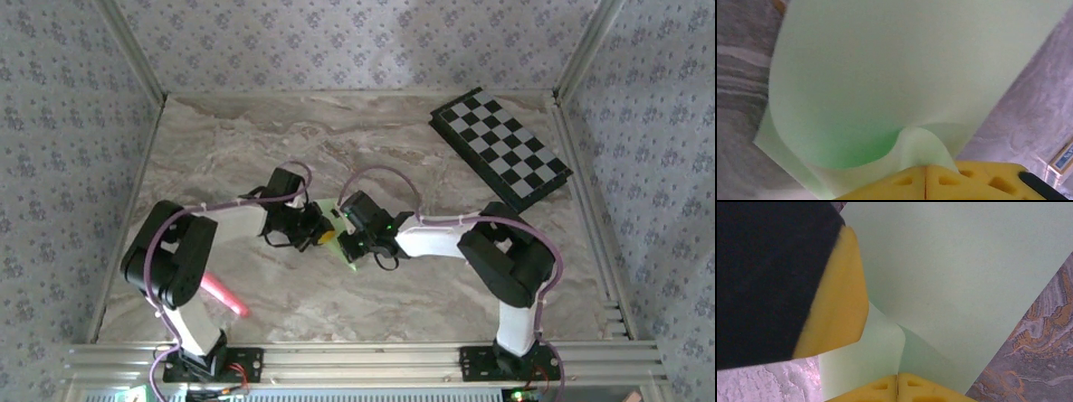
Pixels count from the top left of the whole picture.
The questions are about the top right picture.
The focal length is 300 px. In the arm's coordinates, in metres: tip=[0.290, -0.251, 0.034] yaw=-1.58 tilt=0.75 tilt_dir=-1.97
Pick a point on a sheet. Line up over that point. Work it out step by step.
Sheet: at (939, 16)
Spot straight below the gripper: (890, 146)
Offset right in the picture ≈ 0.020 m
Offset up in the picture ≈ 0.044 m
Picture right, in the arm's axes = (cos(yaw), sin(yaw)) = (cos(-1.58), sin(-1.58)) = (-0.009, -1.000)
Picture up, in the arm's axes = (-sin(yaw), cos(yaw)) = (1.000, -0.009)
Move = offset right × picture right + offset up × picture up = 0.020 × (-0.009, -1.000) + 0.044 × (1.000, -0.009) = (0.044, -0.020) m
New position = tip + move = (0.290, -0.251) + (0.044, -0.020) = (0.334, -0.271) m
Length of the move = √(0.044² + (-0.020)²) = 0.048 m
Lined up to begin with (within 0.02 m)? 0.048 ≥ 0.02, so no
